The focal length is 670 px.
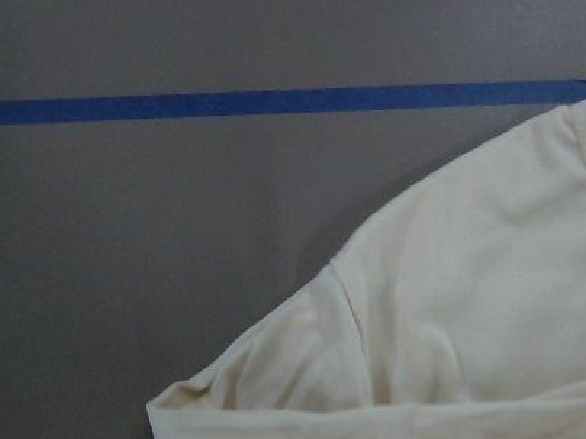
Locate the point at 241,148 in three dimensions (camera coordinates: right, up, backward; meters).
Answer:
(-0.021, 0.029, -0.274)

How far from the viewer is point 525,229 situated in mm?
258

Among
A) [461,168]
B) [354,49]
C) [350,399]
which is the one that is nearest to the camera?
[350,399]

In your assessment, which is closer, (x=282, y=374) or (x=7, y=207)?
(x=282, y=374)

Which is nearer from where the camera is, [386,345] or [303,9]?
[386,345]

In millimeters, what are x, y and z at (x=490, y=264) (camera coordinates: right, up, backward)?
(76, -17, -256)

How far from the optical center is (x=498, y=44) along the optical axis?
0.281 metres

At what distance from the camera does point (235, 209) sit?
0.883ft

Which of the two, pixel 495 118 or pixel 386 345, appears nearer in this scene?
pixel 386 345

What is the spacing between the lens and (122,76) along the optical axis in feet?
0.931

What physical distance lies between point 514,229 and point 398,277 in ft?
0.164

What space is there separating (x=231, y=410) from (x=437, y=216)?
10.5 centimetres

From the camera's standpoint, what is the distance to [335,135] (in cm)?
27.4

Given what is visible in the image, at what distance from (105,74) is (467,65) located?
15.0cm

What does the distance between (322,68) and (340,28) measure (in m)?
0.020

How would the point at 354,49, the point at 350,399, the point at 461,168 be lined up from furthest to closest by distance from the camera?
the point at 354,49
the point at 461,168
the point at 350,399

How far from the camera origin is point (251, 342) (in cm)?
25.3

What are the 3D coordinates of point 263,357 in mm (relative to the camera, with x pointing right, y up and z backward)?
(-11, -51, -250)

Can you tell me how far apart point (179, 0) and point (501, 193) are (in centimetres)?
15.5

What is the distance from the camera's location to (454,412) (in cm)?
23.7

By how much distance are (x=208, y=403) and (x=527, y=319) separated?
12.4cm

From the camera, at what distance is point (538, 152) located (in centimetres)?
26.2

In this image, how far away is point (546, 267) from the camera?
256mm
